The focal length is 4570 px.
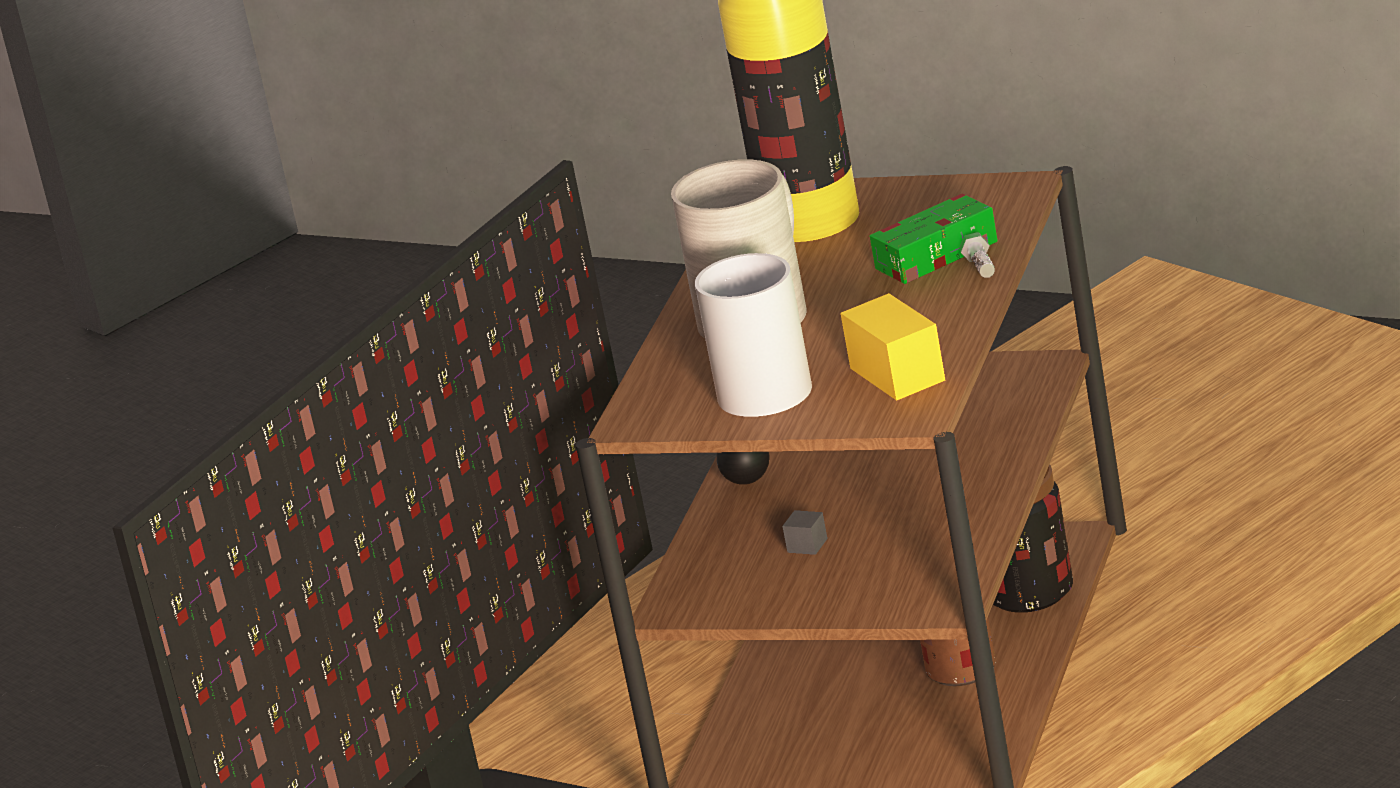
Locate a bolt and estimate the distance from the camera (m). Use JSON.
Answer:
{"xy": [977, 253], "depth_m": 3.316}

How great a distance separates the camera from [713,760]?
11.101ft

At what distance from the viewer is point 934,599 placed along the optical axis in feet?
10.595

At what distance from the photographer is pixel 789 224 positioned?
3277mm

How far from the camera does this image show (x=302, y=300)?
19.889 ft

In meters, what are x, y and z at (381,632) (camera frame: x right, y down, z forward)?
(-0.221, 0.165, 3.172)

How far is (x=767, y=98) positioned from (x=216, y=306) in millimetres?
2816

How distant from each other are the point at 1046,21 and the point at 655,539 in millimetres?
797

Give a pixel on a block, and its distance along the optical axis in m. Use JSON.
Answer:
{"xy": [893, 346], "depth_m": 3.155}

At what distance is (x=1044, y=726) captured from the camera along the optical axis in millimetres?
3360

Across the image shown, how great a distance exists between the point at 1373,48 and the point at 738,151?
0.897 m

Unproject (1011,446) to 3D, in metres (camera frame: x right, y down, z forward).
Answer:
(0.232, 0.039, 3.405)

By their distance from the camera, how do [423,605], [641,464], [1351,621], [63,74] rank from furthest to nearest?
[63,74], [641,464], [1351,621], [423,605]

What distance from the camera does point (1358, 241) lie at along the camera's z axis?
17.912 feet

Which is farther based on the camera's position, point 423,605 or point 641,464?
point 641,464

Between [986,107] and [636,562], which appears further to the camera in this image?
[986,107]

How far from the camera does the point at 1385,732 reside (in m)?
4.710

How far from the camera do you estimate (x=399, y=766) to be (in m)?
3.209

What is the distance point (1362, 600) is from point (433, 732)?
721 millimetres
